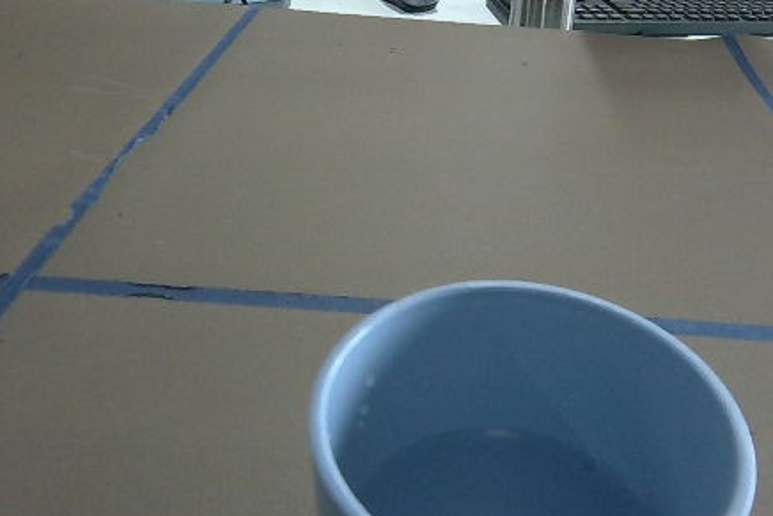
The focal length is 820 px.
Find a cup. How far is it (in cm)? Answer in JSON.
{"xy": [534, 460], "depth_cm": 20.0}
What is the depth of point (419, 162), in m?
0.465
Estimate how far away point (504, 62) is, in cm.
61.9
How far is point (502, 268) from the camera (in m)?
0.377
